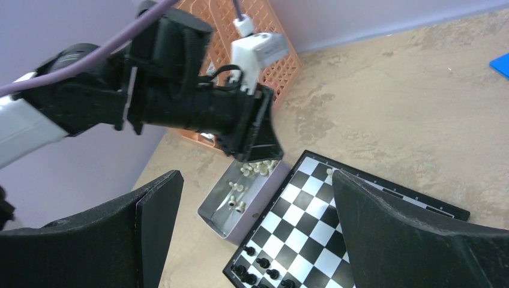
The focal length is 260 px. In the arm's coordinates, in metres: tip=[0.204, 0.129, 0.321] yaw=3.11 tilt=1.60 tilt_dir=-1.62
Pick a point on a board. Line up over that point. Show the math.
Board: at (294, 237)
Spot straight below the gripper: (376, 286)
Error right in the picture ~ -0.108 m
Error up in the picture ~ 0.086 m
Picture right, in the arm's axes = (cos(yaw), sin(yaw)) = (cos(3.11), sin(3.11)) = (-1.000, 0.032)
Picture up, in the arm's axes = (-sin(yaw), cos(yaw)) = (-0.032, -1.000)
Move = error right * picture right + error up * picture up = -0.108 * (-1.000, 0.032) + 0.086 * (-0.032, -1.000) = (0.105, -0.089) m
Target = tip + move = (0.204, 0.129) + (0.105, -0.089) = (0.309, 0.040) m
Distance to move = sqrt(0.105**2 + (-0.089)**2) = 0.138 m
Lined up to begin with (within 0.02 m)? 0.138 >= 0.02, so no
